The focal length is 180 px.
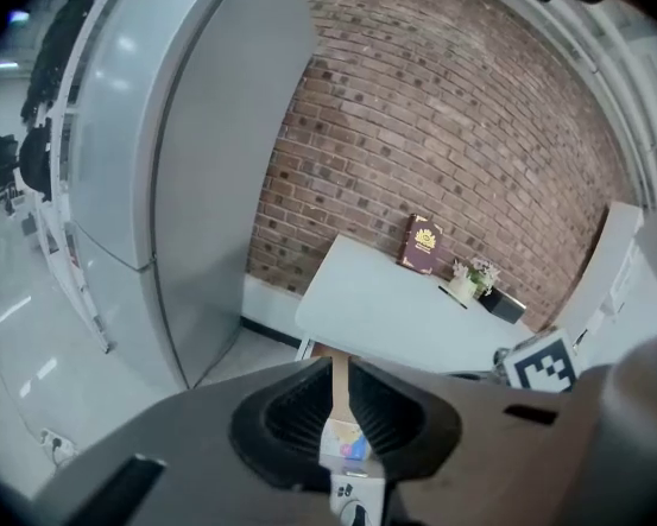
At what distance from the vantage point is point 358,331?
0.287m

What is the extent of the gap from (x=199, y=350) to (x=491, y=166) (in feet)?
4.905

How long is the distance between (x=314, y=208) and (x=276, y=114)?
1.320 ft

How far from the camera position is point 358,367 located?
3.50 inches

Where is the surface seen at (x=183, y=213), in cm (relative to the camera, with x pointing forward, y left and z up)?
(35.6, 34.6, 11.9)

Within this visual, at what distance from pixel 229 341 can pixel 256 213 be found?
0.730 meters

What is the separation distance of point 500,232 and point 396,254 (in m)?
0.567

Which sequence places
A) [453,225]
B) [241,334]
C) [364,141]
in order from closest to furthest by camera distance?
[364,141]
[453,225]
[241,334]

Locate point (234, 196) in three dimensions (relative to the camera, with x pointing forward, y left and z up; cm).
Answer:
(53.9, 31.2, 22.1)

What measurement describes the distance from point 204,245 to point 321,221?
478 millimetres

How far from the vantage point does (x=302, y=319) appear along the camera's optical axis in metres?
0.268

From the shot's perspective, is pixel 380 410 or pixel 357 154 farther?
pixel 357 154

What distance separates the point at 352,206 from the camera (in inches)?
29.38

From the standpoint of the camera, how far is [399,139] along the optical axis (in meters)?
0.613

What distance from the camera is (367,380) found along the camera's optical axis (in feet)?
0.264

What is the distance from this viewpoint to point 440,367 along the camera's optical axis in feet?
0.862

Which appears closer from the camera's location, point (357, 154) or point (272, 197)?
point (357, 154)

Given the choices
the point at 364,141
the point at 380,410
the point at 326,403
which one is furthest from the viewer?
the point at 364,141

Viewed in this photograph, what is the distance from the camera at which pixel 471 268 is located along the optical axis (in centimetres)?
62.7

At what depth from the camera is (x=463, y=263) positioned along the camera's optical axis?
69.6cm

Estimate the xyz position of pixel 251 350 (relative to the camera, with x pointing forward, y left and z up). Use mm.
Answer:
(938, 453, -510)

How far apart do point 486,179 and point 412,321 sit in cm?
76.5

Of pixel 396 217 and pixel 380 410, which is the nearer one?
pixel 380 410
